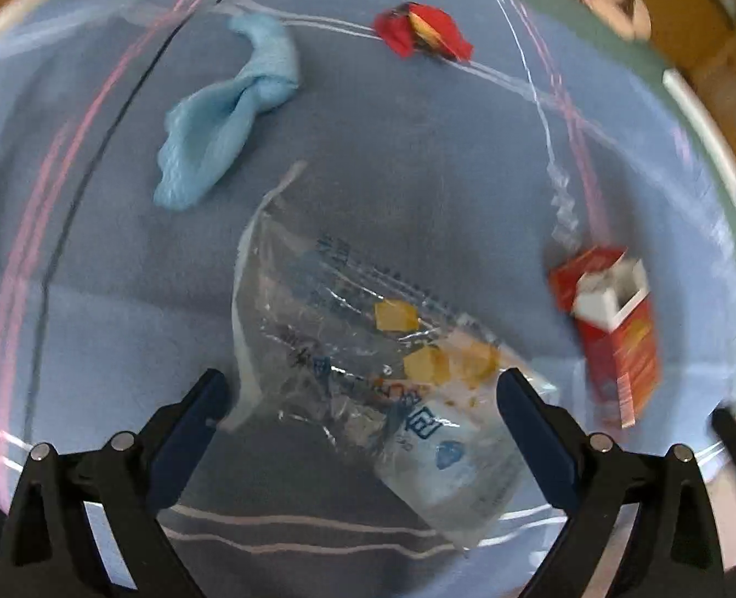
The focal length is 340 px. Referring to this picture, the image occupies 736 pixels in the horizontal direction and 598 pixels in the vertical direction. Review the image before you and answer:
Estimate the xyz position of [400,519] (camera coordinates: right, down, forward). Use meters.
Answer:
(0.014, 0.095, 0.121)

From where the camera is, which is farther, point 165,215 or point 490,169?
point 490,169

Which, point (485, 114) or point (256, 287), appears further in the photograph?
point (485, 114)

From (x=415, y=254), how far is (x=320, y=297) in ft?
0.160

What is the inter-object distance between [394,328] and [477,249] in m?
0.063

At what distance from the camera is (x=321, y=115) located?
0.162 meters

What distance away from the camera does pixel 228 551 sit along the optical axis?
100 millimetres

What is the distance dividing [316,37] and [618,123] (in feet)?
1.076

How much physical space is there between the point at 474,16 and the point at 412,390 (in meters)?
0.359

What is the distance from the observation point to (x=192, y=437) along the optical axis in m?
0.081

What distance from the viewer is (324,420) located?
0.126m

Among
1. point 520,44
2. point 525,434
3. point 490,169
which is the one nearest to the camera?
point 525,434

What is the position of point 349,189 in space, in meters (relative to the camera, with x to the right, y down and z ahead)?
(-0.009, -0.052, 0.154)

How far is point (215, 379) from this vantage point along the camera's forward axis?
0.105 meters

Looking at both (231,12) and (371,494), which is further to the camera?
(231,12)

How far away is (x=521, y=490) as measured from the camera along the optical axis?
137 mm

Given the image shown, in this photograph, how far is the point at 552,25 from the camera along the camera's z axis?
0.304 meters

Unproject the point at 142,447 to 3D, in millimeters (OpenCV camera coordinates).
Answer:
(-55, 38, 63)

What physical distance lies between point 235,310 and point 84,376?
0.256 ft

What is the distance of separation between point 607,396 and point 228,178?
23.7cm

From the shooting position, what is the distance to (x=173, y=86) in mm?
145

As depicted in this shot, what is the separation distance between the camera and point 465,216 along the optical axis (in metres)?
0.167

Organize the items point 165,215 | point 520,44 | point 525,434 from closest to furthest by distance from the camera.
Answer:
point 525,434
point 165,215
point 520,44
